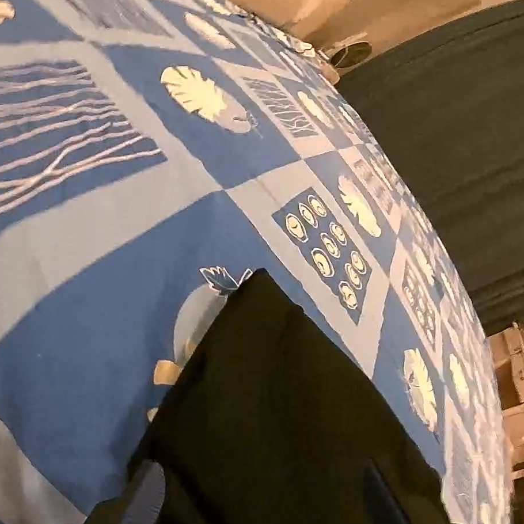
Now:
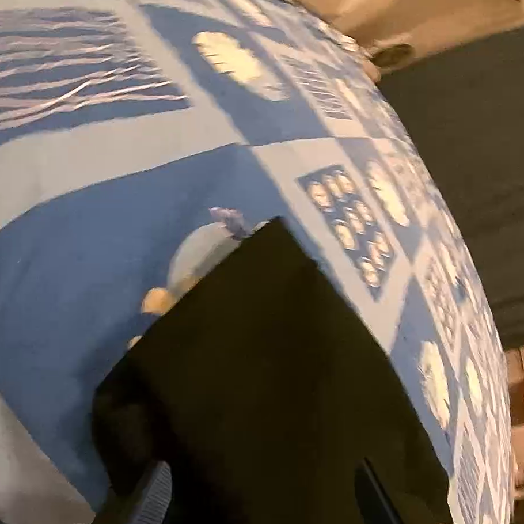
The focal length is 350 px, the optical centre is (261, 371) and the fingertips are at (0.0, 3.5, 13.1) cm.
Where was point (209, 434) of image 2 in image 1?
[226, 489]
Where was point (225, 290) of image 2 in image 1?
[223, 355]
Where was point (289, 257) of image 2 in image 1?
[276, 306]
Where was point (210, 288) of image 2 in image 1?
[211, 352]
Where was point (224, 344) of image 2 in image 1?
[228, 406]
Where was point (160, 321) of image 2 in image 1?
[171, 391]
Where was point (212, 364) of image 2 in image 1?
[221, 427]
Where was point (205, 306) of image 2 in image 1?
[209, 370]
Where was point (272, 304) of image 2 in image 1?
[264, 360]
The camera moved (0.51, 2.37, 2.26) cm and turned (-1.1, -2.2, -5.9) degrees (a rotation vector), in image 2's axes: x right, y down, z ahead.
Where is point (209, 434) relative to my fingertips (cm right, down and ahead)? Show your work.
Same point in image 1: (226, 489)
Lens distortion: too large to triangulate
Depth by eye ≈ 13.6 cm
Right of the camera = (x - centre x) · depth / focal length = (209 - 261) · 13.6 / 350 = -2.0 cm
Down from the camera = (y - centre y) · depth / focal length = (434 - 371) · 13.6 / 350 = 2.4 cm
From the fingertips = (right, down, depth) - fingertips = (-2.0, 2.4, 13.6) - (0.0, 3.5, 13.1) = (-2.0, -1.1, 0.5) cm
Between the fingers? maybe
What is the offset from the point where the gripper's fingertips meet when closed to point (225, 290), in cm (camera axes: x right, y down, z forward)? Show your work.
Same point in image 1: (223, 355)
Lens distortion: small
Corrected for the turn = (223, 355) rotated by (1.1, 2.2, 5.9) degrees = (239, 345)
Shift in y = 345 - 290 = 55 px
Pixels from centre = 345 - 371 = -26 px
Depth = (focal length · move down - pixels from centre · move ahead) / shift = (350 · 2.37 - (-26) · 2.26) / 55 = (829.5 - (-58.76)) / 55 = 888.26 / 55 = 16.2 cm
Right of the camera = (x - centre x) · depth / focal length = (225 - 261) · 16.2 / 350 = -1.7 cm
Down from the camera = (y - centre y) · depth / focal length = (290 - 371) · 16.2 / 350 = -3.7 cm
From the fingertips = (right, down, depth) - fingertips = (-1.7, -3.7, 16.2) - (0.0, 3.5, 13.1) = (-1.7, -7.2, 3.1) cm
Between the fingers? no
